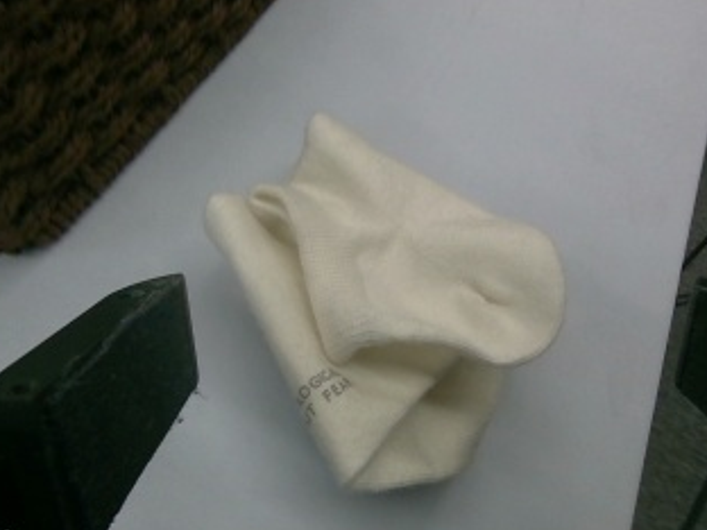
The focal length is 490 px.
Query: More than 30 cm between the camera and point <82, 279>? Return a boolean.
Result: False
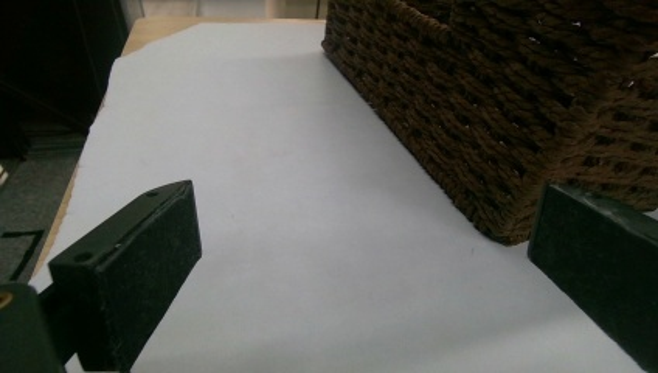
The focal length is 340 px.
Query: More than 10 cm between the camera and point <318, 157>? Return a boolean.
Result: True
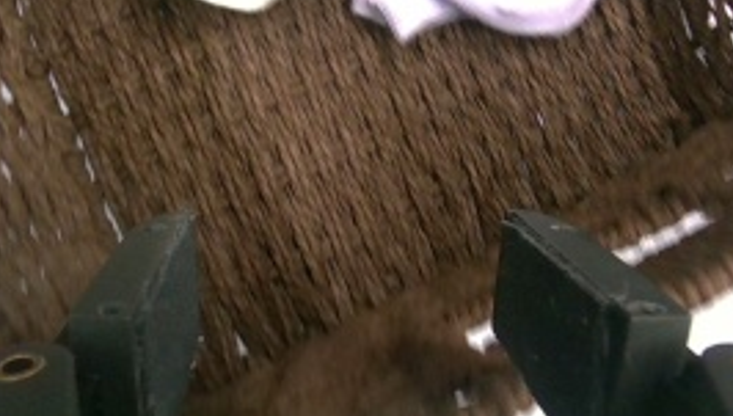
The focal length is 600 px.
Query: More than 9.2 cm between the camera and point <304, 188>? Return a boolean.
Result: True
